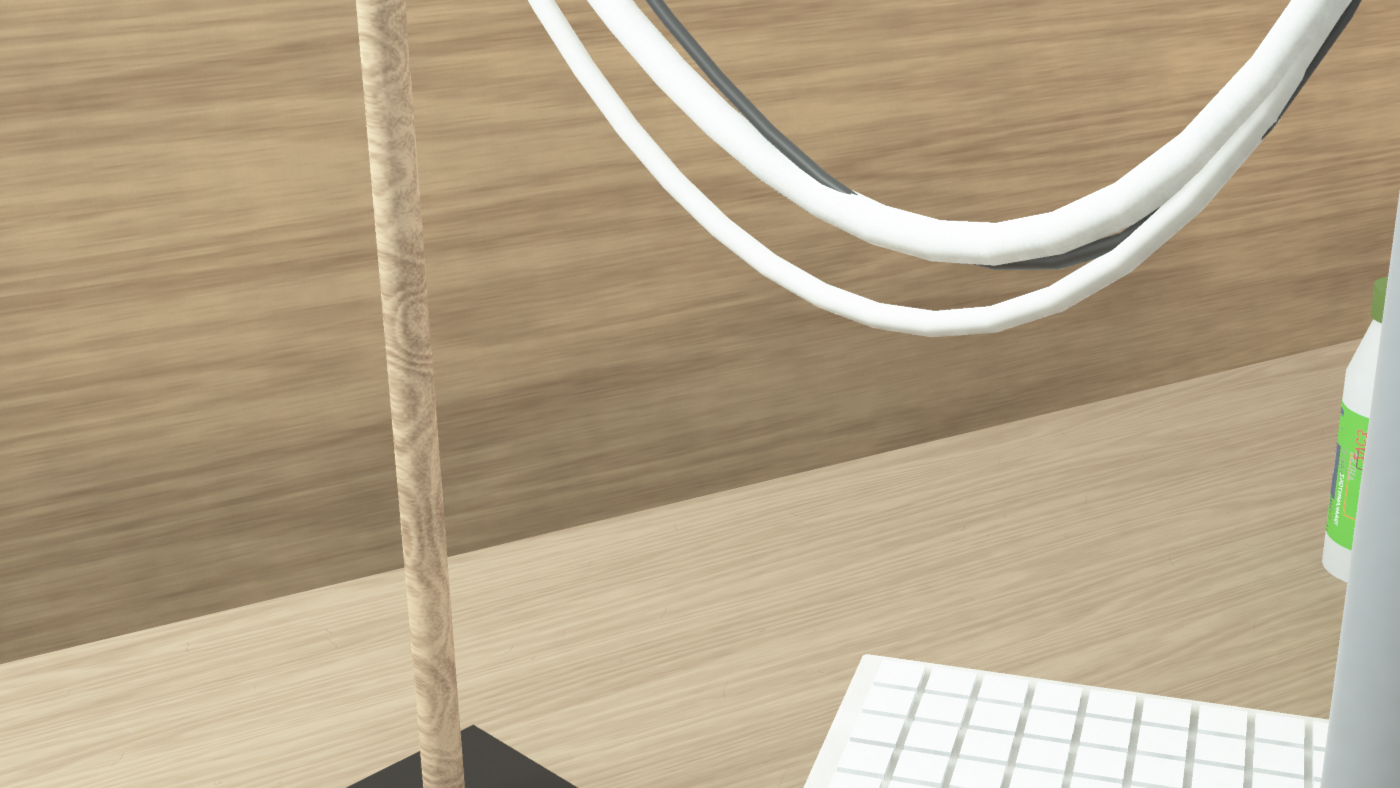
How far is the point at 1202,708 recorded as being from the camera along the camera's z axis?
63.1 centimetres

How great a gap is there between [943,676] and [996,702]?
2.3 cm

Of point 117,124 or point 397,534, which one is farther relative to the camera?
point 397,534

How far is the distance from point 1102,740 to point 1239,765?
0.045 meters

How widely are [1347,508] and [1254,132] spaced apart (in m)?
0.474

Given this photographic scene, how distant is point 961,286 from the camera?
101.2 cm

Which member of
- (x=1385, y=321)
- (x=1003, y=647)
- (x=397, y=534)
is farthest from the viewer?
(x=397, y=534)

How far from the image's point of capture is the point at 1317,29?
0.975 feet

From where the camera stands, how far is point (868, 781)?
593 millimetres

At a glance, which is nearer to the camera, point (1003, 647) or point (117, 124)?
point (1003, 647)

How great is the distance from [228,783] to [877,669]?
236 millimetres

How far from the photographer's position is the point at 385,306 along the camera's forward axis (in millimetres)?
516

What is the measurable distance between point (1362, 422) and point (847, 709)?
0.254m

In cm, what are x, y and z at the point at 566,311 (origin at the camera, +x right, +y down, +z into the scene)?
(-6.7, -4.1, 89.8)

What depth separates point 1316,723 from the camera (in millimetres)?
621

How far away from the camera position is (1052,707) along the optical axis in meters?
0.634

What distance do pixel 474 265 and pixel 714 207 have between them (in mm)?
463

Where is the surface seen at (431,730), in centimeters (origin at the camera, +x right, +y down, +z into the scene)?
(-8.5, 10.6, 56.6)

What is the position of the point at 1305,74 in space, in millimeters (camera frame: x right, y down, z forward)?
(102, -54, 303)

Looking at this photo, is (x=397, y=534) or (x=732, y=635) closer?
(x=732, y=635)

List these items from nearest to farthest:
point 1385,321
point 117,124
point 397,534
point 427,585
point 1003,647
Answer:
point 1385,321, point 427,585, point 1003,647, point 117,124, point 397,534

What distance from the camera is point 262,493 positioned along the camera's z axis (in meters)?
0.852

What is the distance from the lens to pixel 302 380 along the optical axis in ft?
2.766
